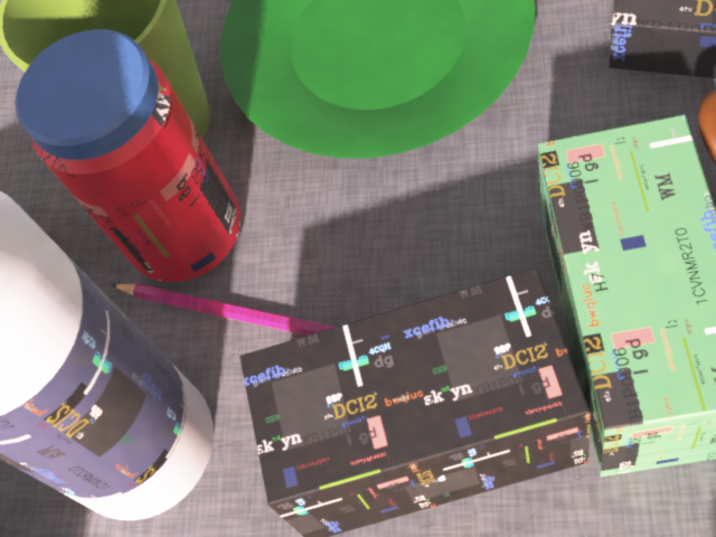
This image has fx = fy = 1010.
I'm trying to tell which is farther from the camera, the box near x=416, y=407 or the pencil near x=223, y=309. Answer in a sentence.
I'd go with the pencil.

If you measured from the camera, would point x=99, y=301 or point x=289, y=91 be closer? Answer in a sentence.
Point x=99, y=301 sits closer.

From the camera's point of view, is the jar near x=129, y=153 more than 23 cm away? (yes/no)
yes

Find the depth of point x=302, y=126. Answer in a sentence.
I'd estimate 54.9 cm.

